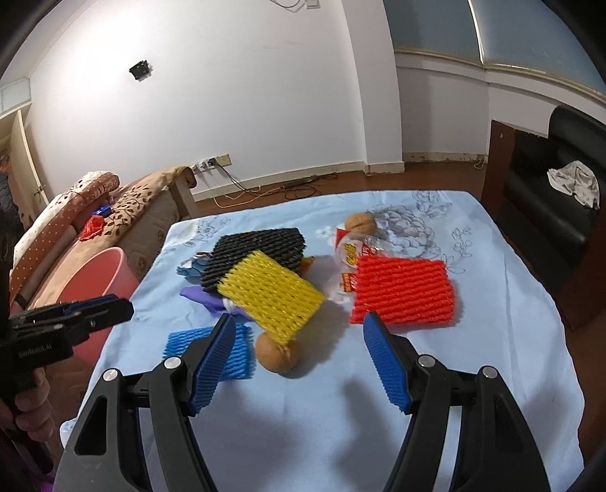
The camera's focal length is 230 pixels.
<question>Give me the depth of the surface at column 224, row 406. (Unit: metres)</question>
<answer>I'd say 0.157 metres.</answer>
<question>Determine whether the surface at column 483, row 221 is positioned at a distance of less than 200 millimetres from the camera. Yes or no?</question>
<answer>no</answer>
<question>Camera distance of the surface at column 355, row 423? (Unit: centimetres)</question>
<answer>Approximately 13.3 centimetres.</answer>
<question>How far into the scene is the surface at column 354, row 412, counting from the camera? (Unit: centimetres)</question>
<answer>14.0 centimetres, roughly.</answer>
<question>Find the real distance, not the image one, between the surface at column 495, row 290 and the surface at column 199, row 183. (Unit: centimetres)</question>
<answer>Around 192.9 centimetres.</answer>
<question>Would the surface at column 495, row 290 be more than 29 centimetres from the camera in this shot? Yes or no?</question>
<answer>no</answer>
